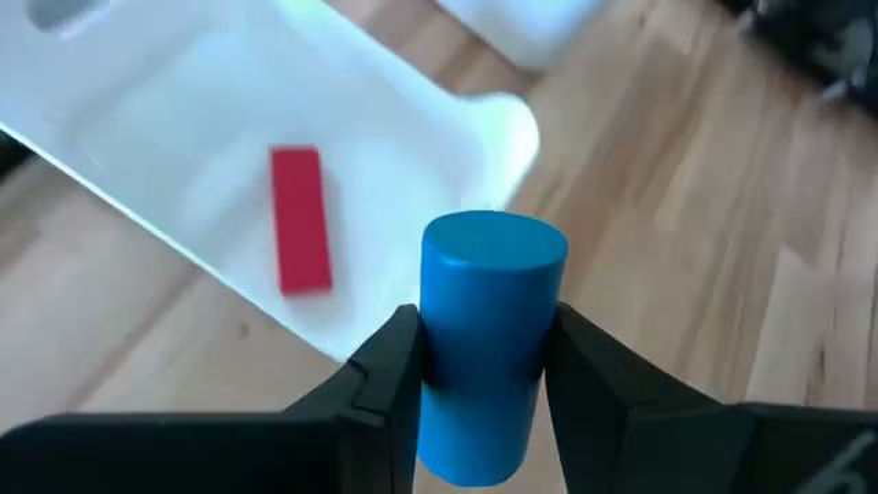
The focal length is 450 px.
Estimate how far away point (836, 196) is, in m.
0.368
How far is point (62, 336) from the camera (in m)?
0.193
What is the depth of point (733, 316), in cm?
30.0
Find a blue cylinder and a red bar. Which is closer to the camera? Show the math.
Blue cylinder: at (483, 330), depth ~ 9.0 cm
Red bar: at (298, 218), depth ~ 22.2 cm
Depths: 9.0 < 22.2
Closer: blue cylinder
